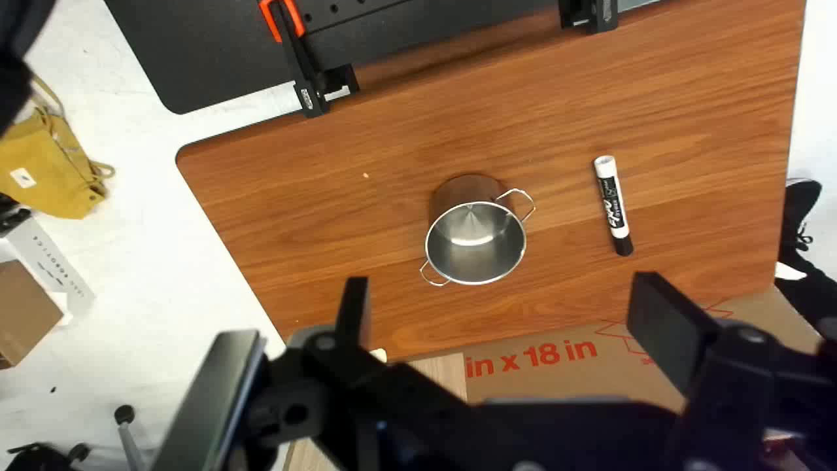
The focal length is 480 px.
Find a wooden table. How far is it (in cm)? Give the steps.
Pixel: (313, 195)
Endpoints: (216, 230), (789, 132)
Span in pixels = sqrt((789 - 216)**2 + (230 - 132)**2) = 581 px
Real span ~ 60.7 cm
Distance = focal length * real span / span in pixels = 480 * 60.7 / 581 = 50.1 cm
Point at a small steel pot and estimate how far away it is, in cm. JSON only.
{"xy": [475, 254], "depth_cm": 53.2}
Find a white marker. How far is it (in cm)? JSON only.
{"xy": [611, 199], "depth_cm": 49.8}
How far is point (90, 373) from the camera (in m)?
1.854
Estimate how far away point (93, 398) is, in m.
1.934
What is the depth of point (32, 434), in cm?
208.3
